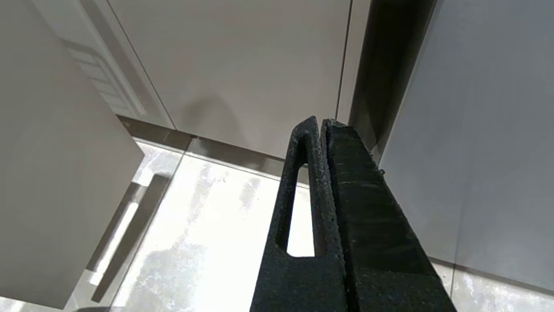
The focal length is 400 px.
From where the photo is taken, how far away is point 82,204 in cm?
65.1

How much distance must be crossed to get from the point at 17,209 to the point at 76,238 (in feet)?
0.488

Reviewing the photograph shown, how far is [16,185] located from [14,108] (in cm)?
10.2

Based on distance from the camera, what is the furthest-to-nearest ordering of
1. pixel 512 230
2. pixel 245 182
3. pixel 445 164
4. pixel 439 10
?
pixel 245 182
pixel 512 230
pixel 445 164
pixel 439 10

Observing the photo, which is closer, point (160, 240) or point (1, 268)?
point (1, 268)

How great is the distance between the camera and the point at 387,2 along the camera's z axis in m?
0.410

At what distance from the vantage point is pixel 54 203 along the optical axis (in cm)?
58.8

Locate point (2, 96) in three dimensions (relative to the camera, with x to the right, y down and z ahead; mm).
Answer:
(-311, -67, 460)

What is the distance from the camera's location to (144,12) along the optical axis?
51.8 centimetres

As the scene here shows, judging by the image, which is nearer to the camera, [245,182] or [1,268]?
[1,268]

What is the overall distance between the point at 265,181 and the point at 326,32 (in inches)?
18.05

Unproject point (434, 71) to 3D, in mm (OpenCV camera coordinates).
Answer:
(132, -71, 327)

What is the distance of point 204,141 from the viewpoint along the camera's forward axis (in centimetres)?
90.8

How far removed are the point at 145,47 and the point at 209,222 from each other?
382 mm

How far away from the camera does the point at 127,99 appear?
2.498ft

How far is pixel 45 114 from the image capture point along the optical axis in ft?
1.732

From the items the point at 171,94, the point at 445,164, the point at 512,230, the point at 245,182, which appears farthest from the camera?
the point at 245,182

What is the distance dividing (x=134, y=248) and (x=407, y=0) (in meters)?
0.683

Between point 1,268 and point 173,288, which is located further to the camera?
point 173,288

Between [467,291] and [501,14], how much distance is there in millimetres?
657

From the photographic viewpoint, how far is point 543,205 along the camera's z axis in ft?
1.457

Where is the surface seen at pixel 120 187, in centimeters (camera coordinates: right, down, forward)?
(-28.6, 5.7, 74.1)

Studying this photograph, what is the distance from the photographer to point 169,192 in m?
0.860
